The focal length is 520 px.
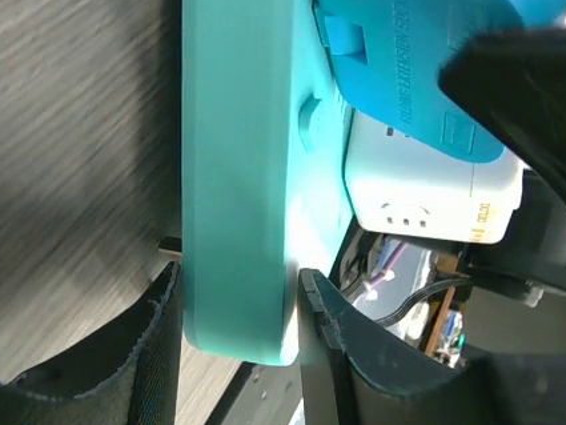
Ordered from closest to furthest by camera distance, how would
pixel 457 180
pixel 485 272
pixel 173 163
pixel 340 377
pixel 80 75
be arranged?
pixel 340 377 < pixel 80 75 < pixel 173 163 < pixel 457 180 < pixel 485 272

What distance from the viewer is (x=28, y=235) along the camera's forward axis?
0.12m

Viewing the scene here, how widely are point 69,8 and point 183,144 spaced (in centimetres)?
4.2

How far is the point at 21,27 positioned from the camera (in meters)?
0.10

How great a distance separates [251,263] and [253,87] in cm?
4.5

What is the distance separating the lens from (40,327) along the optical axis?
0.423 ft

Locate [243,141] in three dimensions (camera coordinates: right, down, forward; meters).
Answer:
(-0.010, -0.018, 0.132)

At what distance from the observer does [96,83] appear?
12.3 cm

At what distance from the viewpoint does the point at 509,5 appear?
0.10 m

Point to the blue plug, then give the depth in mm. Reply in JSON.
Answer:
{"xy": [430, 15], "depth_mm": 117}

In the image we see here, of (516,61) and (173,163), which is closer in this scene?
(516,61)

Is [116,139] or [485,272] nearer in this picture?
[116,139]

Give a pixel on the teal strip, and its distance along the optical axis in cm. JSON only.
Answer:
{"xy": [236, 155], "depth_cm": 13.3}

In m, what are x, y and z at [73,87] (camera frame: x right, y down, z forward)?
(-0.048, -0.029, 0.117)

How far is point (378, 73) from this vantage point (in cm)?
14.1

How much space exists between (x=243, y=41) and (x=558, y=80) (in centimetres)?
6.9

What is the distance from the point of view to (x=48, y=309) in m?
0.13

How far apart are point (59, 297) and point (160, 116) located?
0.187 feet

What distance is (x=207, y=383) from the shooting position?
0.766 ft
